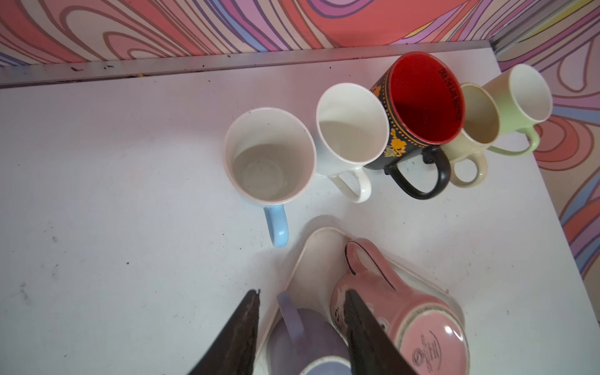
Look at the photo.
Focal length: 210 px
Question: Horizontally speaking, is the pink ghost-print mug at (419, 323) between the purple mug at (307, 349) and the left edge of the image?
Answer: No.

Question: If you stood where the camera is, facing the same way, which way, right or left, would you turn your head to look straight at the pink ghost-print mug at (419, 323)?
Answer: Right.

